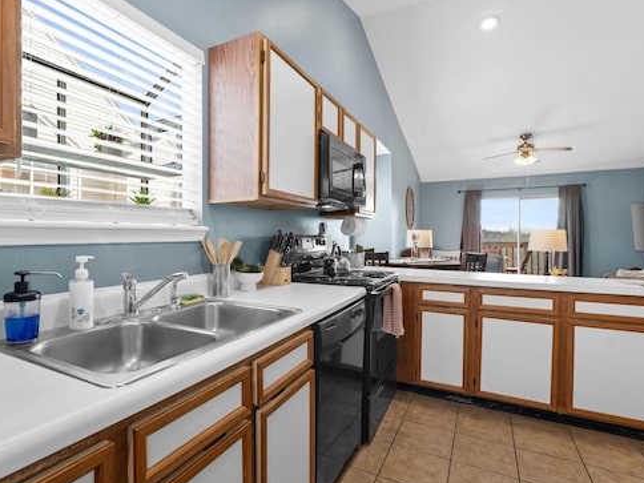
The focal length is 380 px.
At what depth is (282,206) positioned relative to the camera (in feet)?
7.56

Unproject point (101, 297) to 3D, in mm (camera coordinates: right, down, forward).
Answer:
(-771, 194, 1277)

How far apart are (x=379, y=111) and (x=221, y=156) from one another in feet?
11.6

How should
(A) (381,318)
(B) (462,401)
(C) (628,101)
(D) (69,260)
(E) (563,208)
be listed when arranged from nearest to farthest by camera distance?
1. (D) (69,260)
2. (A) (381,318)
3. (B) (462,401)
4. (C) (628,101)
5. (E) (563,208)

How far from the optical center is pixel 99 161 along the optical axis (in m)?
1.41

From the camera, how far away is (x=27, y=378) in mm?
751

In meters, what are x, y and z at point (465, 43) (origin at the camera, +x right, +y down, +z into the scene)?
(1.56, -2.20, 4.31)

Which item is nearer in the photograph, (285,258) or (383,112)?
(285,258)

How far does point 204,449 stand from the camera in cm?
91

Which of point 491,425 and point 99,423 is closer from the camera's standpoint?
point 99,423

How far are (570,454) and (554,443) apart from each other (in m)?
0.10

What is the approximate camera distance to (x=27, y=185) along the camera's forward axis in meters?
1.16

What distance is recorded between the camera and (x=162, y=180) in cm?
171

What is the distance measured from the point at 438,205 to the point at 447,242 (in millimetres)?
806

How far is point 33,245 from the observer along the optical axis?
1.12m

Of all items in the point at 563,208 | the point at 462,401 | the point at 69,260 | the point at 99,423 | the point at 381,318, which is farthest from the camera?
the point at 563,208

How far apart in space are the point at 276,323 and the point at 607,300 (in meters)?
2.15

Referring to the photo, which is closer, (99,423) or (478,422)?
(99,423)

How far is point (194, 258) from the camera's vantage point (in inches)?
70.1

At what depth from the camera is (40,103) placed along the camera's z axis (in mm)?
1177

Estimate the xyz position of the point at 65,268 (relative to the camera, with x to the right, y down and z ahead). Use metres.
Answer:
(-0.86, 0.09, 1.21)

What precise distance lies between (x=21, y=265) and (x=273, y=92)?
1280mm

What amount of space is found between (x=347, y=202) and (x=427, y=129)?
4.00 meters
